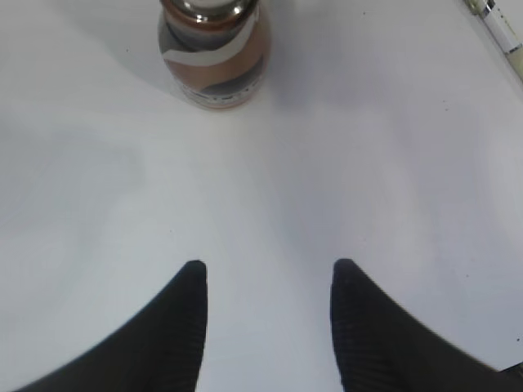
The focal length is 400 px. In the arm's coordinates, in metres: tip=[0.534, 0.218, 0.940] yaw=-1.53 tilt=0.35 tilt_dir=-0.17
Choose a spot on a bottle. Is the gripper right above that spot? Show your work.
Bottle: pixel (215, 41)
Where the gripper would land: (249, 220)
Error right in the image ≈ -0.018 m
Error up in the image ≈ 0.089 m
Image right, in the arm's axes = (cos(yaw), sin(yaw)) = (cos(-1.53), sin(-1.53)) = (0.041, -0.999)
Image up, in the arm's axes = (-sin(yaw), cos(yaw)) = (0.999, 0.041)
Move = error right · image right + error up · image up = -0.018 · (0.041, -0.999) + 0.089 · (0.999, 0.041) = (0.088, 0.022) m
Goal = tip + move = (0.534, 0.218) + (0.088, 0.022) = (0.622, 0.240) m
Length of the move = √(0.088² + 0.022²) = 0.091 m
Lined up (within 0.02 m)? 0.091 ≥ 0.02, so no
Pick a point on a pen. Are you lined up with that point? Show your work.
Pen: pixel (500, 36)
Where the gripper would land: (249, 220)
Error right in the image ≈ 0.181 m
Error up in the image ≈ 0.134 m
Image right, in the arm's axes = (cos(yaw), sin(yaw)) = (cos(-1.53), sin(-1.53)) = (0.041, -0.999)
Image up, in the arm's axes = (-sin(yaw), cos(yaw)) = (0.999, 0.041)
Move = error right · image right + error up · image up = 0.181 · (0.041, -0.999) + 0.134 · (0.999, 0.041) = (0.141, -0.175) m
Goal = tip + move = (0.534, 0.218) + (0.141, -0.175) = (0.675, 0.043) m
Length of the move = √(0.141² + (-0.175)²) = 0.225 m
Lined up (within 0.02 m)? 0.225 ≥ 0.02, so no
